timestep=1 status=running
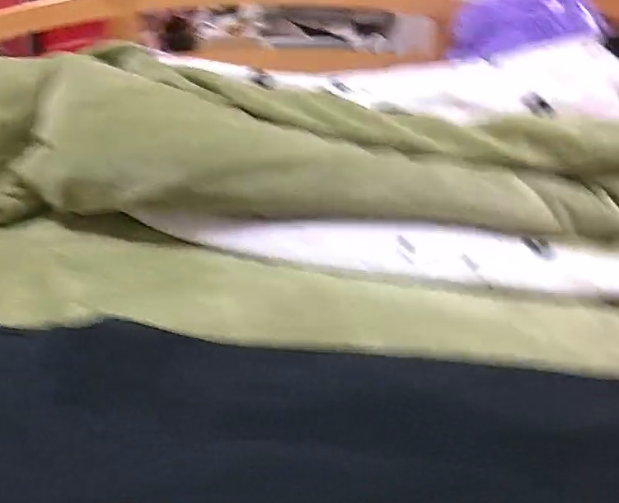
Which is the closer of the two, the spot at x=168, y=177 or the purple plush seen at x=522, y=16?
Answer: That would be the spot at x=168, y=177.
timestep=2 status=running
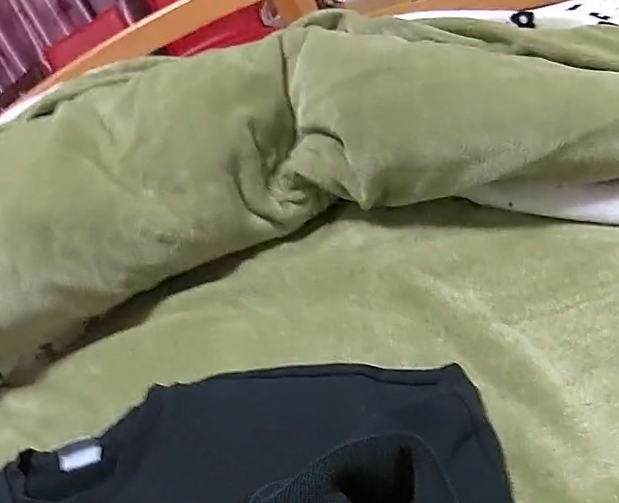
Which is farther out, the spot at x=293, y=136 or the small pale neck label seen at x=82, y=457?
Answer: The spot at x=293, y=136 is farther.
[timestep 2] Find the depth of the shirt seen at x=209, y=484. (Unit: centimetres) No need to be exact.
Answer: Looks like 27 cm.
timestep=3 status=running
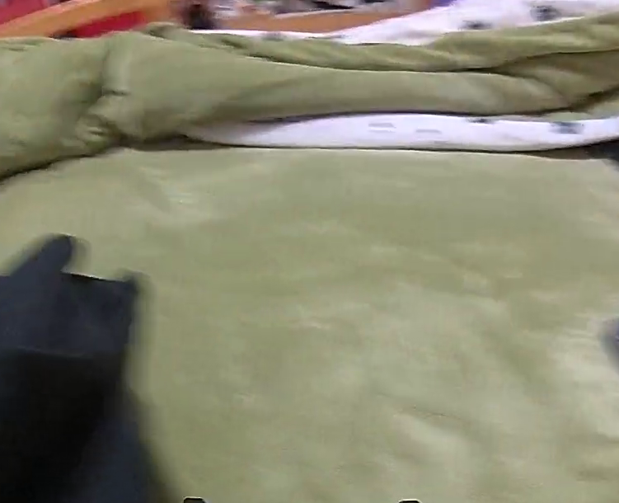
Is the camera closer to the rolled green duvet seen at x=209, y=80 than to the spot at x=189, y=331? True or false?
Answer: False.
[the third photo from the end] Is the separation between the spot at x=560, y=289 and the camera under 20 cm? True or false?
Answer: False.
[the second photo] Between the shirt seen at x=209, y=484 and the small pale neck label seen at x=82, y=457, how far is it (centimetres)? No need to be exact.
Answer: Estimated: 13 cm.
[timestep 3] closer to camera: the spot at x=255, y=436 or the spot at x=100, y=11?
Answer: I'd say the spot at x=255, y=436.
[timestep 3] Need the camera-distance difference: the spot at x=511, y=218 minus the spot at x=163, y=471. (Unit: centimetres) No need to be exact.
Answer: Just about 20 cm.
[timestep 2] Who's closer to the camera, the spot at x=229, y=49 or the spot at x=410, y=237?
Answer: The spot at x=410, y=237 is closest.
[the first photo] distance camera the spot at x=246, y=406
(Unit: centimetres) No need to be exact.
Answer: Roughly 27 cm.
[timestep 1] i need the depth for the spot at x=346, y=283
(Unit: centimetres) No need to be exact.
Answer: Roughly 40 cm from the viewpoint.
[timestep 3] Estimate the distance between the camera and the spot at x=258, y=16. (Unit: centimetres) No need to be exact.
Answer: About 169 cm from the camera.
